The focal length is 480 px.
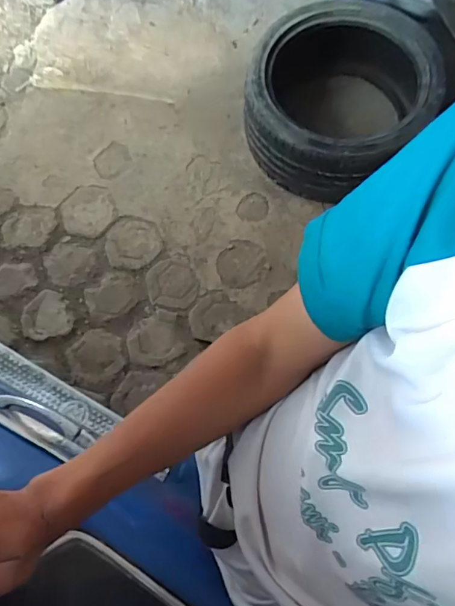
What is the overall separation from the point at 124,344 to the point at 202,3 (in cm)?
140.4

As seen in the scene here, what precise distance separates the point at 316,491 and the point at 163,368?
3.829ft

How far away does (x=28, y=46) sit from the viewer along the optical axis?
1.895m

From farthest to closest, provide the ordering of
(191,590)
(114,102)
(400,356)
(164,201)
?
1. (114,102)
2. (164,201)
3. (191,590)
4. (400,356)

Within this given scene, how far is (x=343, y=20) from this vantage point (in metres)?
1.480

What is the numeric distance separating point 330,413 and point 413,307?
0.328ft

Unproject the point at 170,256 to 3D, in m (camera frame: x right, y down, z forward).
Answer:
(-0.187, -0.151, 1.564)

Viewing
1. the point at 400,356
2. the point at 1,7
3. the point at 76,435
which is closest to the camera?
the point at 400,356

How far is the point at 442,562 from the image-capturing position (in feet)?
0.840

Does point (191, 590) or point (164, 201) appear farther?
point (164, 201)

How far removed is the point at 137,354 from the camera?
4.868 ft

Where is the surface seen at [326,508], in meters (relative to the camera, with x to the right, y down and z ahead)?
(0.069, 0.144, 0.326)

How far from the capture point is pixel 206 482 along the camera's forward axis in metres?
0.525

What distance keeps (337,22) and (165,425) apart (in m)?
1.493

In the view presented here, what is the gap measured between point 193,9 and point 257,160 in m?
0.807

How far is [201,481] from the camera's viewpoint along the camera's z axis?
53.9 cm

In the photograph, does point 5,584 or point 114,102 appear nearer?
point 5,584

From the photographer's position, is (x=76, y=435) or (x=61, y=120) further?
(x=61, y=120)

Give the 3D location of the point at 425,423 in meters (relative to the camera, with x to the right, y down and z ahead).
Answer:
(0.110, 0.067, 0.260)

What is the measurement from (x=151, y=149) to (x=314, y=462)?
5.011 feet

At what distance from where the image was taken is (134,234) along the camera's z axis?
5.275ft

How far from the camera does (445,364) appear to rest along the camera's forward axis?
24.7 cm

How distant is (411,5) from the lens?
1.424 metres
